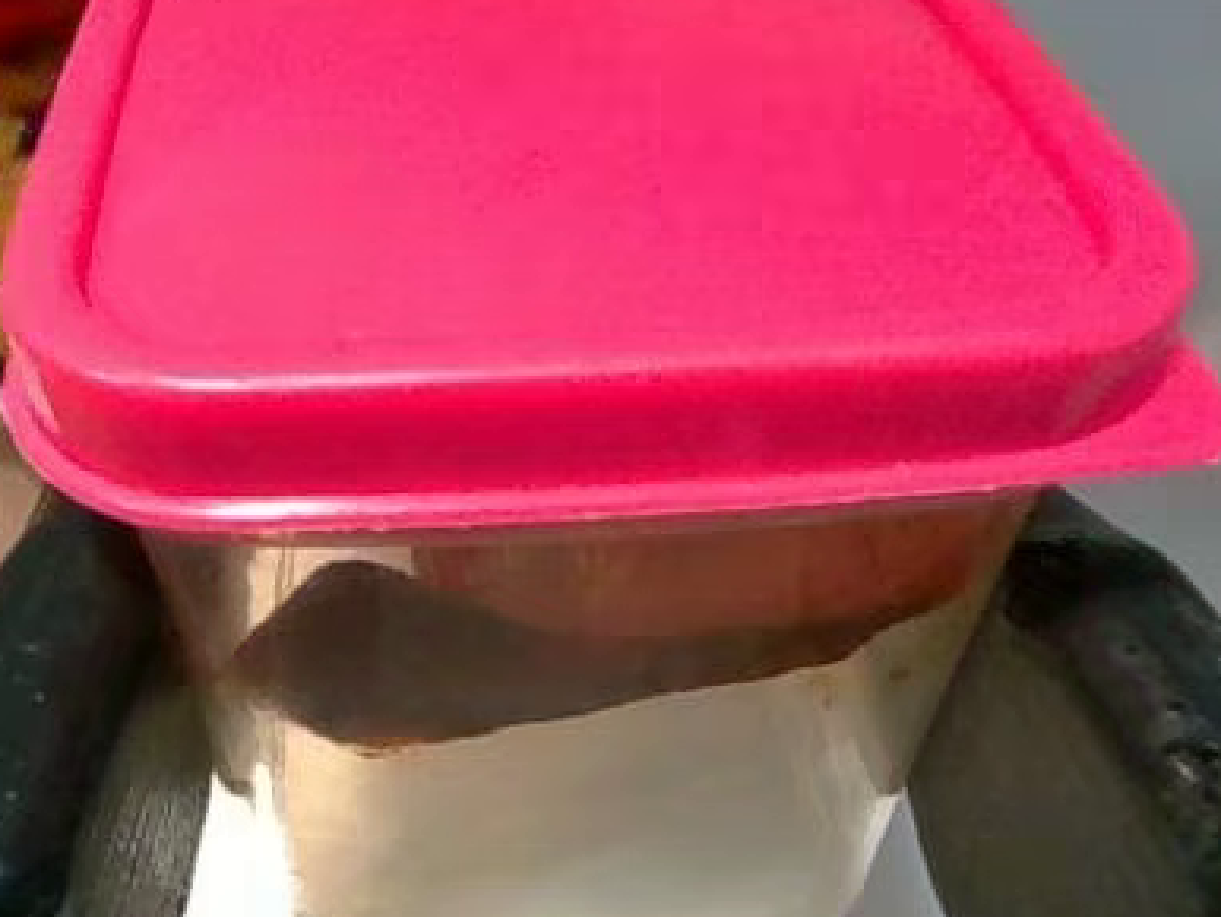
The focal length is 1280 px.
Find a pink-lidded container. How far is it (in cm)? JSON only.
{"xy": [574, 286], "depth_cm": 6.6}
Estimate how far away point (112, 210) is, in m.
0.074
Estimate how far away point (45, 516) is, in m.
0.079
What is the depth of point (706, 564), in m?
0.073
